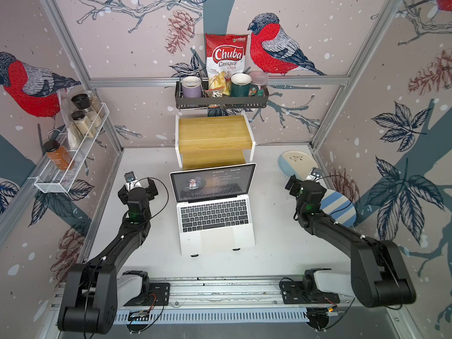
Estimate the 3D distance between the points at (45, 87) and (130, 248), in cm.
64.4
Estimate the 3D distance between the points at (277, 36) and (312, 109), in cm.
45.6
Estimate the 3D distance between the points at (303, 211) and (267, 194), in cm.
32.2
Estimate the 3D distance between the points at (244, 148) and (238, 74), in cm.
33.7
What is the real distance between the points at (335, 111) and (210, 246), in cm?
91.8
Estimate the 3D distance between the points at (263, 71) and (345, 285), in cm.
86.4
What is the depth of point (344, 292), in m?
0.522
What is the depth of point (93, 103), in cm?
86.1
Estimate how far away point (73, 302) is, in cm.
40.7
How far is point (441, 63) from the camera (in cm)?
59.4
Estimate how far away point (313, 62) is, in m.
0.925
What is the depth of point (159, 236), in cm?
88.2
